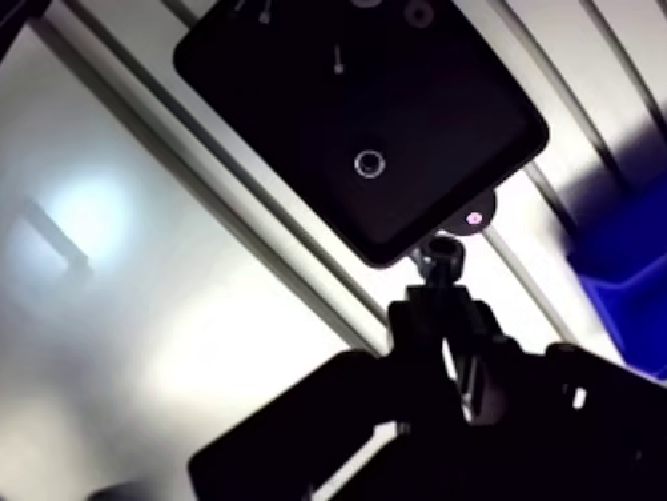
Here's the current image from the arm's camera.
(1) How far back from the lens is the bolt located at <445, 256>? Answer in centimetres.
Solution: 16.7 centimetres
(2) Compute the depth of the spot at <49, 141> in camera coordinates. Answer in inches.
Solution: 12.9 inches
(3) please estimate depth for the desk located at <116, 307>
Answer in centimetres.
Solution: 38.4 centimetres
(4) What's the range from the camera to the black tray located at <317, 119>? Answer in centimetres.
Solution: 31.0 centimetres
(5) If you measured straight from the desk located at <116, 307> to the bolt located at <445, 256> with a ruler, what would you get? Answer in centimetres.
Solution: 30.6 centimetres
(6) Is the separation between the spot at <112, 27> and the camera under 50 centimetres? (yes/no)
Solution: yes
